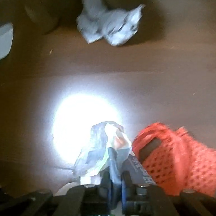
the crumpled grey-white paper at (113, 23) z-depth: 28 cm.
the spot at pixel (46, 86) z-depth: 32 cm.
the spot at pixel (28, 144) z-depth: 31 cm.
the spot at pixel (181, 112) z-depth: 25 cm.
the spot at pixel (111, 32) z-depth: 28 cm.
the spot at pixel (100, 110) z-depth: 28 cm.
